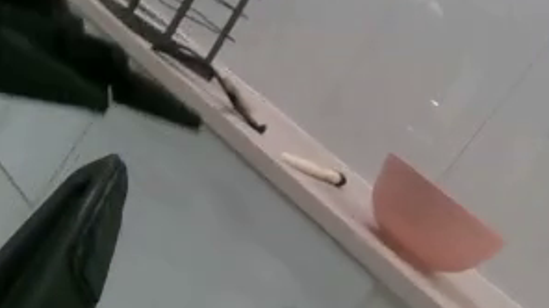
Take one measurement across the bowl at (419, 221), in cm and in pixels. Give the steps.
True size ≈ 12.0 cm
Endpoints: (374, 186), (476, 266)
Size in pixels = sqrt((476 - 374)^2 + (266 - 186)^2) = 130 px
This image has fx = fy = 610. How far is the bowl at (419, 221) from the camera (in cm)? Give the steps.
Distance from the camera = focal length * true size / size in pixels = 610 * 12.0 / 130 = 56.3 cm
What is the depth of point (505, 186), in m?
1.052
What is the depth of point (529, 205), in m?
1.030
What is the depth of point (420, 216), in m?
0.541
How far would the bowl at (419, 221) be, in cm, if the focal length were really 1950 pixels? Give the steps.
Distance from the camera = focal length * true size / size in pixels = 1950 * 12.0 / 130 = 180.0 cm
